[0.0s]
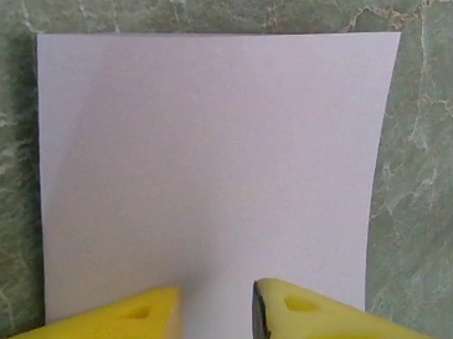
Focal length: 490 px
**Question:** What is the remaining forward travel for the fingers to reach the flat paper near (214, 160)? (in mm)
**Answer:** 15 millimetres

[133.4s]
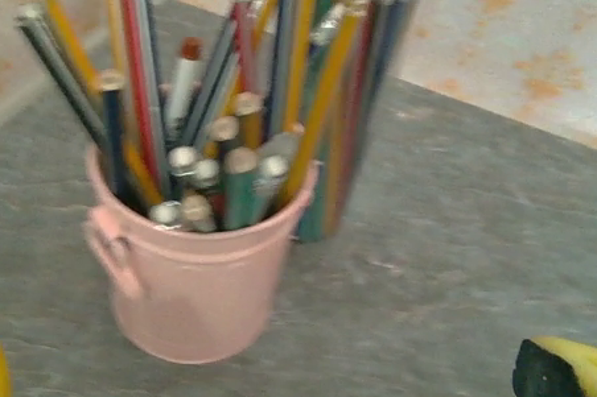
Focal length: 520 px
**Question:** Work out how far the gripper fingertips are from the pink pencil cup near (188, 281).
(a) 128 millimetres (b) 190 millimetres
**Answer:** a

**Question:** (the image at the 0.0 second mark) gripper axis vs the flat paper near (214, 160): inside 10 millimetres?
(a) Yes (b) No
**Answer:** b

